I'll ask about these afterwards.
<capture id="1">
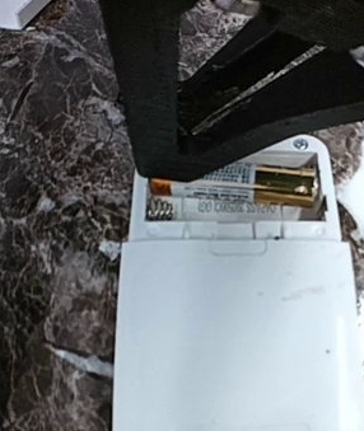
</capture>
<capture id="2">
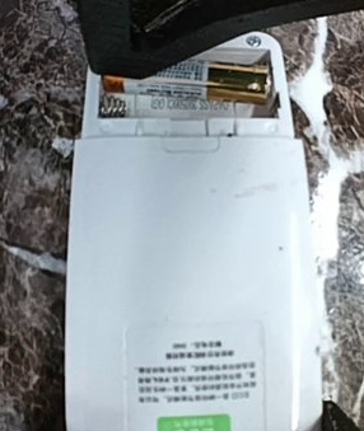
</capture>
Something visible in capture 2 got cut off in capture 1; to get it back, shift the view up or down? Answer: down
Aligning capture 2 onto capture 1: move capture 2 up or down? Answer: down
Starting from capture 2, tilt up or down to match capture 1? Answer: up
